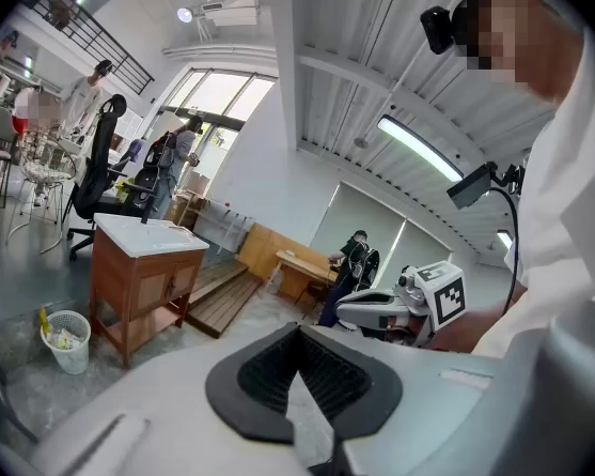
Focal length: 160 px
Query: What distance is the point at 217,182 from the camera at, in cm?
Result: The camera is 313.7 centimeters from the point at 217,182.
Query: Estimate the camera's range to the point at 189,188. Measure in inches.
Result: 113.2 inches, roughly.
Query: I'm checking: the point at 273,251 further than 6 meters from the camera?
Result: No
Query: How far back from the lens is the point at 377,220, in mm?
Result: Somewhere near 3286 millimeters.
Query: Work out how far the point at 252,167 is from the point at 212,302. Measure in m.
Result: That's roughly 2.699 meters.
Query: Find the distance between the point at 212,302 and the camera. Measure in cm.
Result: I'd say 152.4 centimeters.
